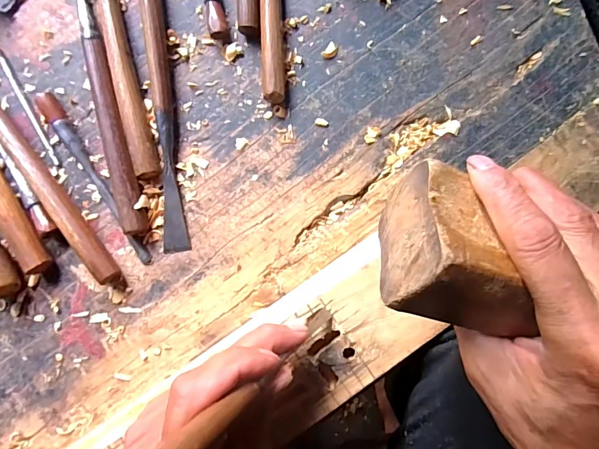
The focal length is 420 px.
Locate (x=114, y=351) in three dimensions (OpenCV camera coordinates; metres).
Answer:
(-0.138, 0.095, 0.335)

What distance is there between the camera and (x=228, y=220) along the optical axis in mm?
331

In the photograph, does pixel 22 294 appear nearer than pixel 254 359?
No

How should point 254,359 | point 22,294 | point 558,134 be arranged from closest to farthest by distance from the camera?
point 254,359 < point 558,134 < point 22,294

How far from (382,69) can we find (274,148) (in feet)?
0.35

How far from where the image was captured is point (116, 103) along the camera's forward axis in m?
0.33

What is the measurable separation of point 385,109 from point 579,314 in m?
0.22

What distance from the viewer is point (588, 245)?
0.17 meters

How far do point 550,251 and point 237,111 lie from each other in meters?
0.25

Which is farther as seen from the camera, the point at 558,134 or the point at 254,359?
the point at 558,134

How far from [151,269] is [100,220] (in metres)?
0.06

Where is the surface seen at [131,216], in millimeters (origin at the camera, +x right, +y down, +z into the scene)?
(-123, -7, 321)

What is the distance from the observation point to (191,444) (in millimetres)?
182

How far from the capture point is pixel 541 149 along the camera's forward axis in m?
0.31

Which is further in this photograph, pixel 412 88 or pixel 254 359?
pixel 412 88

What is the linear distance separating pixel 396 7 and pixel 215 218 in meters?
0.22

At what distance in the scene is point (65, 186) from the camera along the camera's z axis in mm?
342

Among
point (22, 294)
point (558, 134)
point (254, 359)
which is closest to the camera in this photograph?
point (254, 359)

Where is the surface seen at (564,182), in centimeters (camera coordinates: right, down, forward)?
(21.0, -3.4, 31.1)

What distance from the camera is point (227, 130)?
1.091 feet

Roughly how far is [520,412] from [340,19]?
0.30m

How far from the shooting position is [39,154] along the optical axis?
343 mm

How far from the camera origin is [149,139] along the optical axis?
32.7 cm
